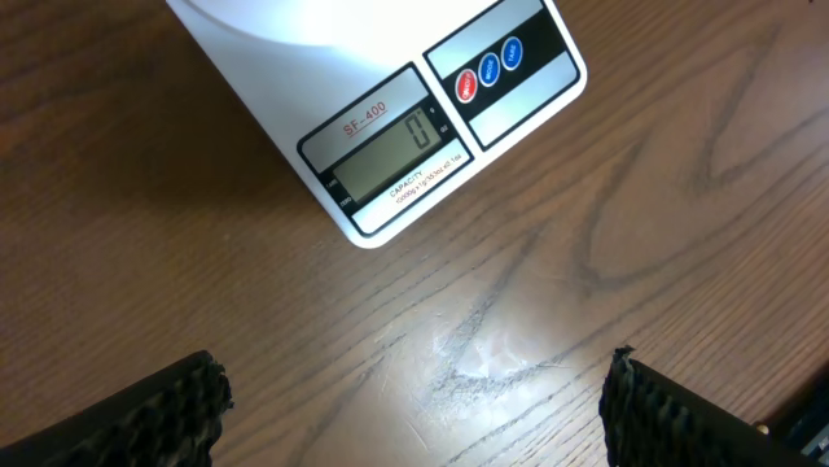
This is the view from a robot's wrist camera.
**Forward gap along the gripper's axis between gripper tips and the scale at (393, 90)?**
0.134m forward.

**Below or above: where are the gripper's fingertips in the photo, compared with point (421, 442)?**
Above.

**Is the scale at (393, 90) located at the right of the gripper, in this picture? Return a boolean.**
false

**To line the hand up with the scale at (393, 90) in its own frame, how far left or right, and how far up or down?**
0.011m left, 0.046m up.

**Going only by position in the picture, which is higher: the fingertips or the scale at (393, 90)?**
The scale at (393, 90).

